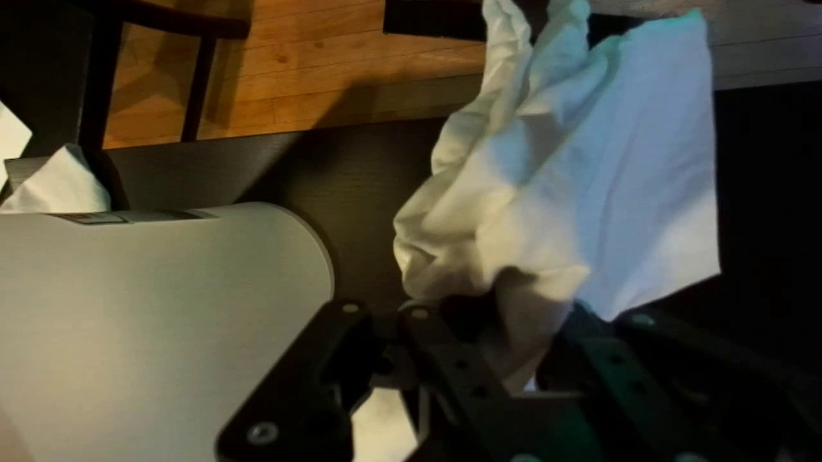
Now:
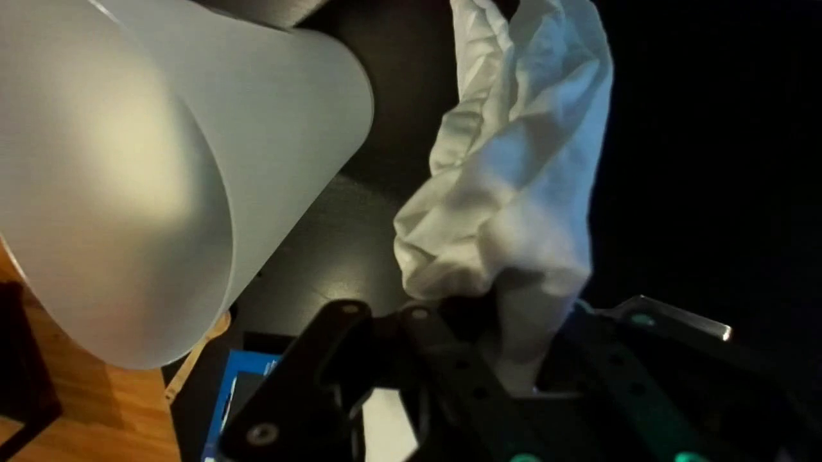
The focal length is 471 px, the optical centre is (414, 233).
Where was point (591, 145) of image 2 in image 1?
moved
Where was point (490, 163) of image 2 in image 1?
moved
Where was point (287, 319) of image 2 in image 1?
out of view
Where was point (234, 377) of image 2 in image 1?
out of view
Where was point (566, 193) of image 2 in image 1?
moved
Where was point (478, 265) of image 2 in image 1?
moved
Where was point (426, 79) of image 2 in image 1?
[383, 232]
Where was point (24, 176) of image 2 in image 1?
out of view
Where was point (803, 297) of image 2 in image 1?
out of view
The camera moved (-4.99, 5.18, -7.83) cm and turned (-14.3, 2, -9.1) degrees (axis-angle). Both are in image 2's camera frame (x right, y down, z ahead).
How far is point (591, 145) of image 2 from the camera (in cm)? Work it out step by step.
In image 1: it moved, so can't triangulate
Estimated depth: about 13.6 cm
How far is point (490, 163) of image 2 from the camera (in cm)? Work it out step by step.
In image 1: it moved, so can't triangulate
Estimated depth: about 13.6 cm
